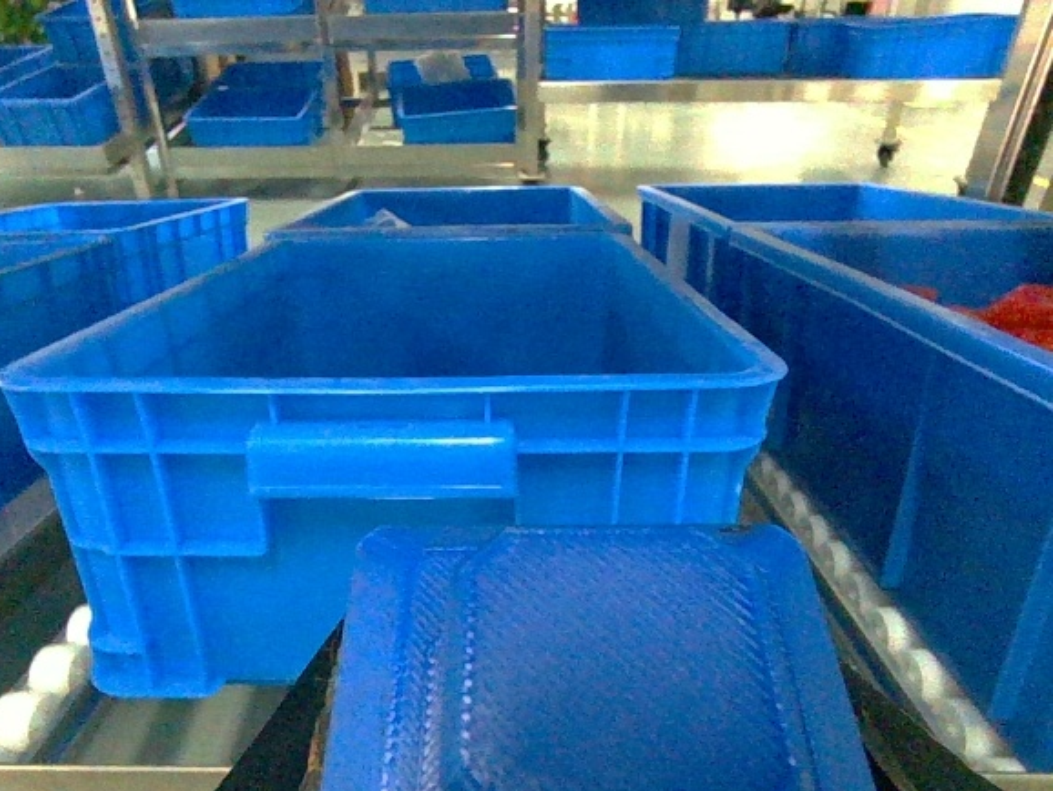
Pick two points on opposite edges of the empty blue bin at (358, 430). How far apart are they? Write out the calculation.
Real size ≈ 32.7 cm
Opposite edges: (68, 534), (706, 306)
Size in pixels = √((706 − 68)² + (534 − 306)²) = 678 px
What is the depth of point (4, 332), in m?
0.543
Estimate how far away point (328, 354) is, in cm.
70.3
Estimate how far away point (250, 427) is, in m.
0.281
